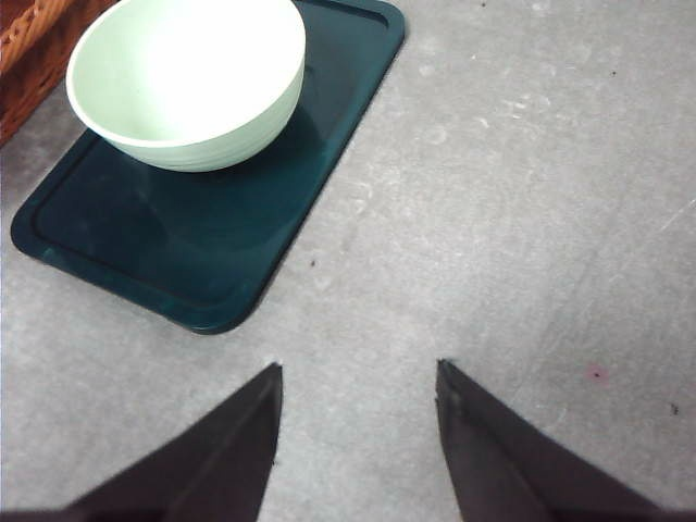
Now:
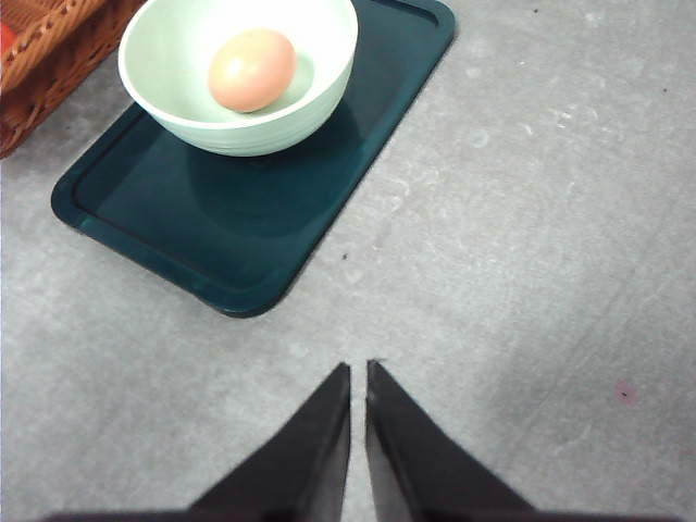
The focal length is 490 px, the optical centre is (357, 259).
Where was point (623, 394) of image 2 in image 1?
[596, 374]
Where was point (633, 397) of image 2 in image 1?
[605, 376]
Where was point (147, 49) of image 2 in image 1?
[95, 72]
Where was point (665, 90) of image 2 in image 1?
[613, 73]
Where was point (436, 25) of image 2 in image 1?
[386, 26]
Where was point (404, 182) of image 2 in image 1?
[366, 184]
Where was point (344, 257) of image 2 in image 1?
[312, 264]
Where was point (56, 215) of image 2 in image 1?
[16, 248]
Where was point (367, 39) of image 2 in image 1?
[318, 46]
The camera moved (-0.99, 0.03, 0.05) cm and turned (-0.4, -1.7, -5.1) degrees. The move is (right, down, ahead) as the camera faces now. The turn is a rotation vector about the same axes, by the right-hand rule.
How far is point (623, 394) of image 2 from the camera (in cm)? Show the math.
In image 1: (596, 374)
Lens distortion: small
Corrected for the turn = (596, 374) rotated by (0.4, 1.7, 5.1) degrees = (603, 394)
Parallax in x = 603 - 623 = -20 px
Pixels from centre = 603 - 357 = 246 px
Depth = (focal length * move right - pixels from centre * move ahead) / parallax = (490 * (-0.99) - 246 * 0.05) / (-20) = (-485.1 - 12.3) / (-20) = -497.4 / (-20) = 24.9 cm
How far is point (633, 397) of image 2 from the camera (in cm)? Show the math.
In image 1: (605, 376)
Lens distortion: small
Corrected for the turn = (605, 376) rotated by (0.4, 1.7, 5.1) degrees = (612, 397)
Parallax in x = 612 - 633 = -21 px
Pixels from centre = 612 - 357 = 255 px
Depth = (focal length * move right - pixels from centre * move ahead) / parallax = (490 * (-0.99) - 255 * 0.05) / (-21) = (-485.1 - 12.75) / (-21) = -497.85 / (-21) = 23.7 cm
